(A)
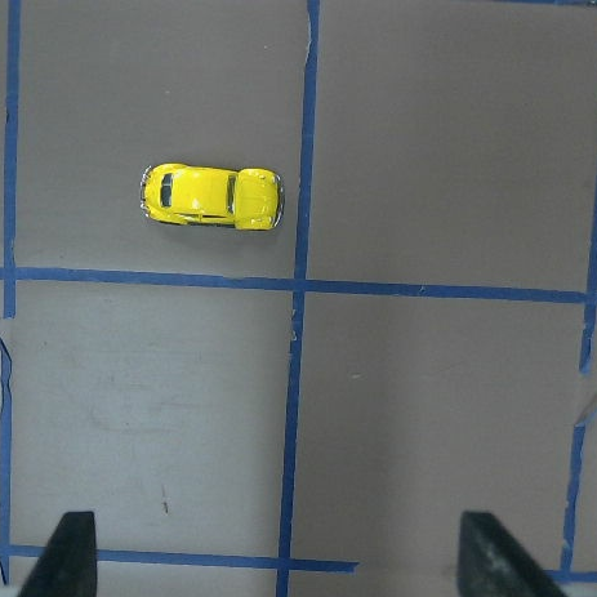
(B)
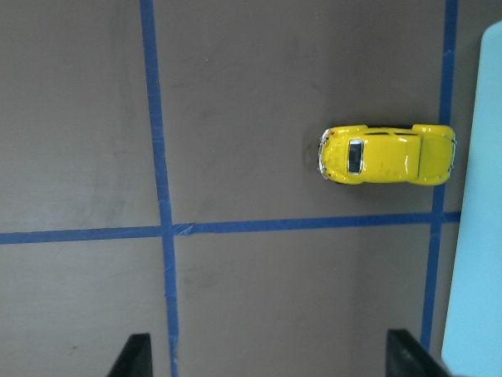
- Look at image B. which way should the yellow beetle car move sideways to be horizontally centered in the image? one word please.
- Left.
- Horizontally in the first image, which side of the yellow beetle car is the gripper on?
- Right.
